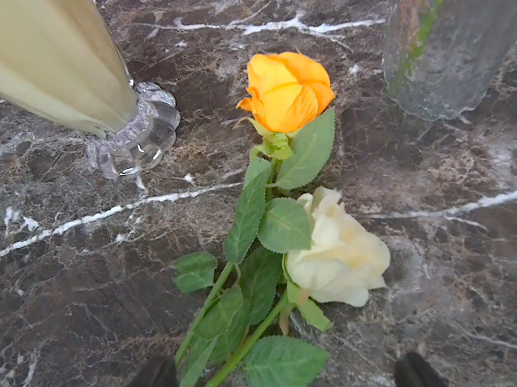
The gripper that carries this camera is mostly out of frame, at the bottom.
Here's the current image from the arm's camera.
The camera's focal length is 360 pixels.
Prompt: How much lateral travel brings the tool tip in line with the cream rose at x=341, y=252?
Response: Right: 35 millimetres

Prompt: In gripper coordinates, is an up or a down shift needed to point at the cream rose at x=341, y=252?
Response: Down

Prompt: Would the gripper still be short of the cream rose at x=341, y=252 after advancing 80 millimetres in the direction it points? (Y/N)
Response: Y

